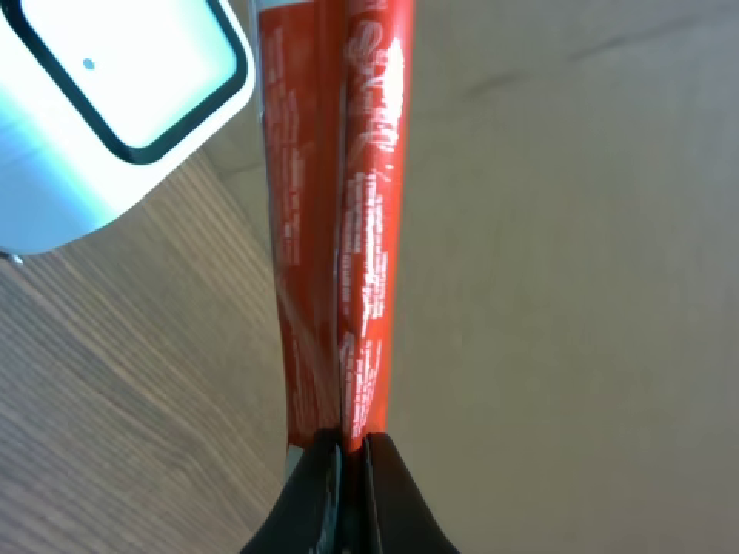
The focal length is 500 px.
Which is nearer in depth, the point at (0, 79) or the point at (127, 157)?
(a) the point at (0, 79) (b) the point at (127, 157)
a
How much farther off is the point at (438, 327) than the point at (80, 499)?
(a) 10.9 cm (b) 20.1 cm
b
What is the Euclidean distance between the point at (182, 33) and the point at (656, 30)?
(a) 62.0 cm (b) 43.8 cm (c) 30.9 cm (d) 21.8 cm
d
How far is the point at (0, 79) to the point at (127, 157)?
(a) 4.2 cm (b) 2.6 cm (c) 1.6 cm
a
